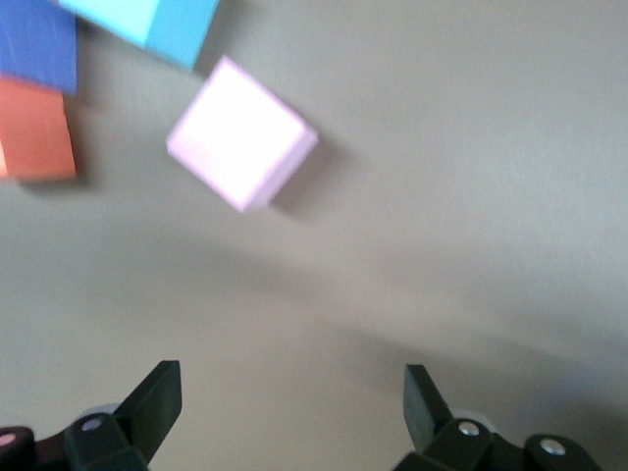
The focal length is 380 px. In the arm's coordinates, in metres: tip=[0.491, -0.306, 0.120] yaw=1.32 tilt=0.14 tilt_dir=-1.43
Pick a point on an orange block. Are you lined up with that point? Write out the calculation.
Orange block: at (35, 147)
Going straight down, the gripper lands at: (325, 297)
Error right in the image ≈ -0.203 m
Error up in the image ≈ 0.116 m
Image right, in the arm's axes = (cos(yaw), sin(yaw)) = (cos(1.32), sin(1.32)) = (0.248, 0.969)
Image up, in the arm's axes = (-sin(yaw), cos(yaw)) = (-0.969, 0.248)
Move = error right × image right + error up × image up = -0.203 × (0.248, 0.969) + 0.116 × (-0.969, 0.248) = (-0.163, -0.168) m
Goal = tip + move = (0.491, -0.306) + (-0.163, -0.168) = (0.328, -0.474) m
Distance to move = √((-0.163)² + (-0.168)²) = 0.234 m
Lined up (within 0.02 m)? 0.234 ≥ 0.02, so no
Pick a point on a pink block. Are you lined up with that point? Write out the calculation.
Pink block: at (236, 137)
Going straight down, the gripper lands at: (325, 297)
Error right in the image ≈ -0.042 m
Error up in the image ≈ 0.113 m
Image right, in the arm's axes = (cos(yaw), sin(yaw)) = (cos(1.32), sin(1.32)) = (0.248, 0.969)
Image up, in the arm's axes = (-sin(yaw), cos(yaw)) = (-0.969, 0.248)
Move = error right × image right + error up × image up = -0.042 × (0.248, 0.969) + 0.113 × (-0.969, 0.248) = (-0.120, -0.013) m
Goal = tip + move = (0.491, -0.306) + (-0.120, -0.013) = (0.371, -0.319) m
Distance to move = √((-0.120)² + (-0.013)²) = 0.121 m
Lined up (within 0.02 m)? 0.121 ≥ 0.02, so no
